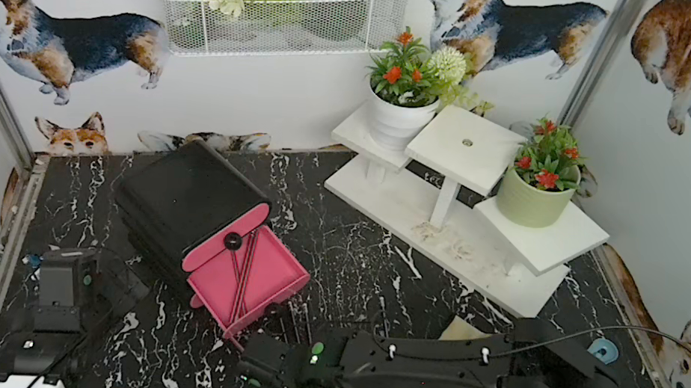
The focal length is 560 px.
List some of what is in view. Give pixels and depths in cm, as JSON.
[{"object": "white pot red flowers", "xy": [407, 83], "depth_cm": 92.1}, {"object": "green pot red flowers", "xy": [538, 188], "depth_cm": 83.5}]
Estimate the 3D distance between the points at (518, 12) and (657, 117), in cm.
30.2
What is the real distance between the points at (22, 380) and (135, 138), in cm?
79.3
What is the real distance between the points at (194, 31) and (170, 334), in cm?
51.1
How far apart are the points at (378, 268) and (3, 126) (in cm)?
81.4
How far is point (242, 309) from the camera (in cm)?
91.3
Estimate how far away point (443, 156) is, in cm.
92.6
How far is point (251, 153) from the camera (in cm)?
125.6
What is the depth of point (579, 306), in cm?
100.0
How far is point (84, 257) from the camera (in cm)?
63.1
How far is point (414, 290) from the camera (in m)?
1.021
